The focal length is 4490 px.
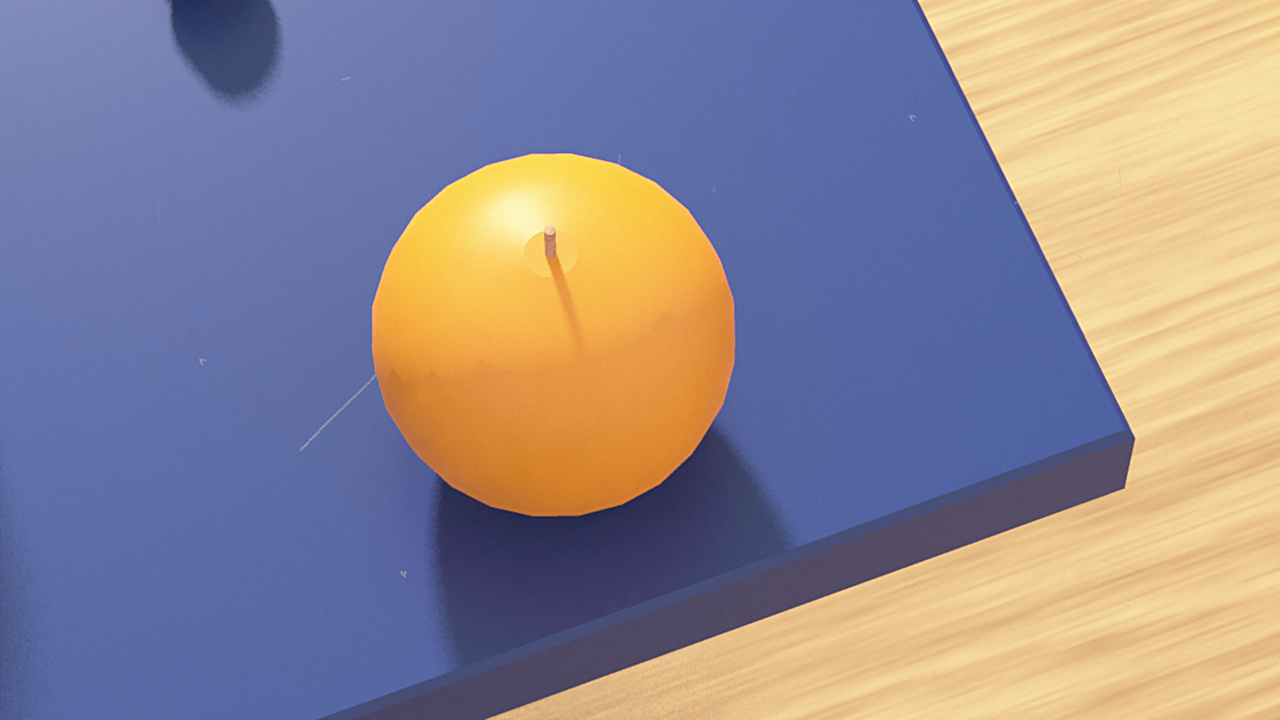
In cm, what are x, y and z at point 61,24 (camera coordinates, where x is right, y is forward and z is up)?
(-13.6, 105.7, 7.9)

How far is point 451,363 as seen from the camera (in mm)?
945

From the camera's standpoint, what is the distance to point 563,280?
0.94 meters

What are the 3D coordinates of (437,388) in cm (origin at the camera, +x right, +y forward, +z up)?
(-4.3, 94.8, -0.6)

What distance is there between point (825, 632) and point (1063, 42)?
12.25 inches

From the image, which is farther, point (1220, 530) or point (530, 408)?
point (1220, 530)

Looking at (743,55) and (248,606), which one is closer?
(248,606)

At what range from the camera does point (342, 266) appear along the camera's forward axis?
102.7 cm

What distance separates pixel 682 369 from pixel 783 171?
0.10 m

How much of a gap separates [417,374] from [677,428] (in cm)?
5.7

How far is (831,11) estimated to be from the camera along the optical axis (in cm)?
105.8

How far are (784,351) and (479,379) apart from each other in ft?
0.33

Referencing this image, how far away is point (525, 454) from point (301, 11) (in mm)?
161

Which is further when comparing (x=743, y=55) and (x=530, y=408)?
(x=743, y=55)

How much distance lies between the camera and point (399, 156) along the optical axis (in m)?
1.04

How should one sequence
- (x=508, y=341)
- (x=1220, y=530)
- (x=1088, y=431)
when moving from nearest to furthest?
(x=508, y=341) < (x=1088, y=431) < (x=1220, y=530)

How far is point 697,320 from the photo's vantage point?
3.126 ft

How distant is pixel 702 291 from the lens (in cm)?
95.6

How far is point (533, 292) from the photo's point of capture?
37.06 inches

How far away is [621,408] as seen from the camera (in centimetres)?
94.4

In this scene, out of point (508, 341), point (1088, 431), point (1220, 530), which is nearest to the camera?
point (508, 341)

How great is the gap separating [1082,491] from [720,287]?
0.367 ft

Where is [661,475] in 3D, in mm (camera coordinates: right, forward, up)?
(5, 967, -25)
